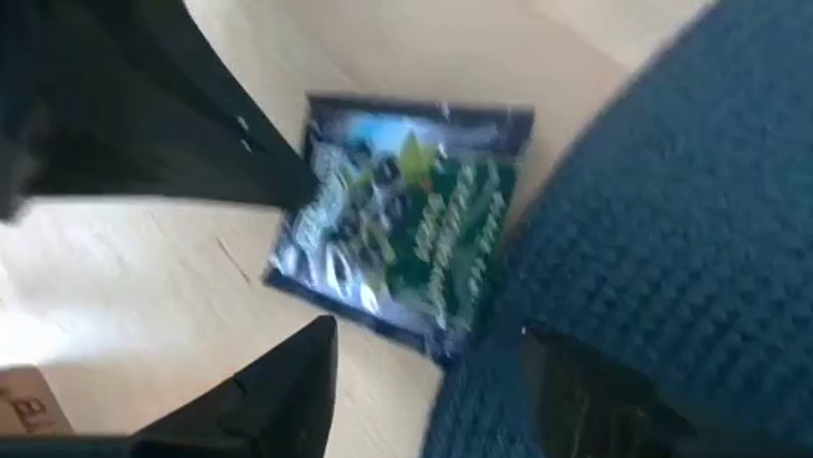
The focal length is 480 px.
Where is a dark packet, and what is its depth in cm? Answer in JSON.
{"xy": [382, 255], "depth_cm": 14.1}
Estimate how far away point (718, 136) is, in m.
0.10
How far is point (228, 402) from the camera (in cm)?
6.7
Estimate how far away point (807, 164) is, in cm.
9.7
